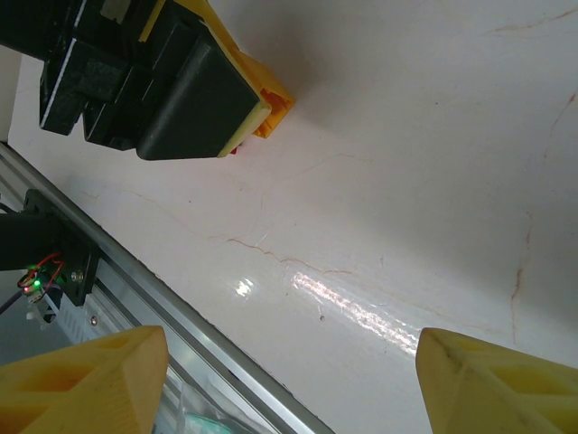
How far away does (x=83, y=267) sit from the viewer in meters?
0.361

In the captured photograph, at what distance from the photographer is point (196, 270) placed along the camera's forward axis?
0.885 feet

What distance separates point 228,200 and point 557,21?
7.80 inches

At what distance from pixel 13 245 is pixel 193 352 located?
244mm

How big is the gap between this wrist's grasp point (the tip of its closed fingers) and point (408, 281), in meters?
0.099

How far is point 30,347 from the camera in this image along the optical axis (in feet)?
1.519

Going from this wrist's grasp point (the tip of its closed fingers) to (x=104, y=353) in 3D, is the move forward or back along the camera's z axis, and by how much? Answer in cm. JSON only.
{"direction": "back", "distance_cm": 2.0}

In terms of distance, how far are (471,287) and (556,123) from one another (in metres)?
0.075

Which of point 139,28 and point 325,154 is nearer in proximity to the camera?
point 139,28

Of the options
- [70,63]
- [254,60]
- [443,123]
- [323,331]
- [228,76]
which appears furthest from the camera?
[254,60]

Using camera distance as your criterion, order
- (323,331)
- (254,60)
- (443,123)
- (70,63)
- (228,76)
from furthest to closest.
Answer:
1. (254,60)
2. (323,331)
3. (443,123)
4. (228,76)
5. (70,63)

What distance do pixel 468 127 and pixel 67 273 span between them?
1.323 ft

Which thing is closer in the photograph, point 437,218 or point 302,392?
point 437,218

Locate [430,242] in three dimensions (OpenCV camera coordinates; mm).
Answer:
(68, 12, 168)

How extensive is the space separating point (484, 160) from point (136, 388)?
0.156m

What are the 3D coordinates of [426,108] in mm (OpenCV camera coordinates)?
(68, -53, 171)

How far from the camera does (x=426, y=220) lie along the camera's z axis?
0.556 feet

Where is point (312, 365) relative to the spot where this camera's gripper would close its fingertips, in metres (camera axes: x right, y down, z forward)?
(0.014, 0.053, 0.111)

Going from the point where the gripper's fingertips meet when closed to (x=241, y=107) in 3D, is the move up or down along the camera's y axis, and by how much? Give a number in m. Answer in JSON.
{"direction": "up", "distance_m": 0.081}

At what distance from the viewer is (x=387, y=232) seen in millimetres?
181

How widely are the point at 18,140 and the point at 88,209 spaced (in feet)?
0.841

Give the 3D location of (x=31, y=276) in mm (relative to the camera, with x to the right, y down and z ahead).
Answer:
(-286, 66, 392)

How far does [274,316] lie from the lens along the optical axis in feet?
0.734

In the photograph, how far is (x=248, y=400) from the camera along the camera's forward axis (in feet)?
0.763

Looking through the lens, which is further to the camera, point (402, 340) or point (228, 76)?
point (402, 340)

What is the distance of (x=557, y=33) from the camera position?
0.463 ft

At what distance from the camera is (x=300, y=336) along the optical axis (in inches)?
8.31
